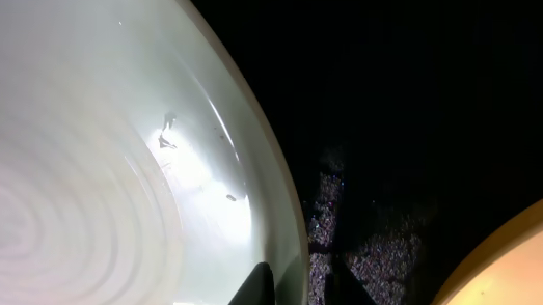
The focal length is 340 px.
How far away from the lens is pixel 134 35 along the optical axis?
0.243 feet

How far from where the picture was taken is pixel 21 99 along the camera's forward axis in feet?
0.270

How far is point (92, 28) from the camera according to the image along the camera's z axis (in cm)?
7.4

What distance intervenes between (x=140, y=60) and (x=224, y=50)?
1.9cm

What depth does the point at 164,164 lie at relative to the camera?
0.282 ft

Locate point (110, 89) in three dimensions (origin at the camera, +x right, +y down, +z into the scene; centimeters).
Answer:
(-3.7, -1.4, 8.0)

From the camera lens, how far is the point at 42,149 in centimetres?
8.8

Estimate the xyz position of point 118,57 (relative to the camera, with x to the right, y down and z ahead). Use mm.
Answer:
(-33, -21, 76)

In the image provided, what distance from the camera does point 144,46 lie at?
2.94 inches

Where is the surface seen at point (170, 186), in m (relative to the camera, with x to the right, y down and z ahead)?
(-0.026, 0.009, 0.088)

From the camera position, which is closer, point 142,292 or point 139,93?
point 139,93

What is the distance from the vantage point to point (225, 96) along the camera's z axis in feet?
0.252

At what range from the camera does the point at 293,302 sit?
8.9 cm

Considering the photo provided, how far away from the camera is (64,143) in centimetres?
8.6

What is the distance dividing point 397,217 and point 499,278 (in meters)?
0.034

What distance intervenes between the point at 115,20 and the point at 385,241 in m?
0.088

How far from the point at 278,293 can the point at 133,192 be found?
0.047 m

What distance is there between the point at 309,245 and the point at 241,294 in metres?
0.030

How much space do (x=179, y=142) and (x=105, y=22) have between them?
0.030 m
